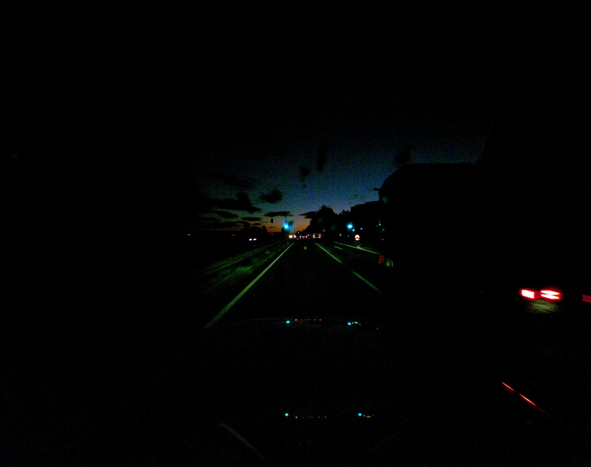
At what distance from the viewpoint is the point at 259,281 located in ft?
23.4

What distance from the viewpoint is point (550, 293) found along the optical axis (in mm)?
2568

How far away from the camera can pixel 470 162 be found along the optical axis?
598 centimetres

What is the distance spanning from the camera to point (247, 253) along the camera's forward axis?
10.6 meters

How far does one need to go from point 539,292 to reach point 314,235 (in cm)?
6127

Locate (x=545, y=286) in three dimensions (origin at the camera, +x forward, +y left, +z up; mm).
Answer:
(2615, -2903, -632)

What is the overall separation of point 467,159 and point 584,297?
4770mm

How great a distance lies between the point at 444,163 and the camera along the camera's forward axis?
598cm

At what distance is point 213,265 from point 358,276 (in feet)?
15.5

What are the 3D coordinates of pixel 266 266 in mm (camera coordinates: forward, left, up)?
(10274, 1523, -1572)

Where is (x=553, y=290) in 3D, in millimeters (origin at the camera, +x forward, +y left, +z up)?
(2508, -2872, -655)

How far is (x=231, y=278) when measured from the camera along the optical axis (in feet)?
21.6

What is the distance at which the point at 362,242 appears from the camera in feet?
102

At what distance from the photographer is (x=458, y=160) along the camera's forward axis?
19.7 ft

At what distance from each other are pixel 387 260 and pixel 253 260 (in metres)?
5.75

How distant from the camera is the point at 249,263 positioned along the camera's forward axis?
32.0 ft
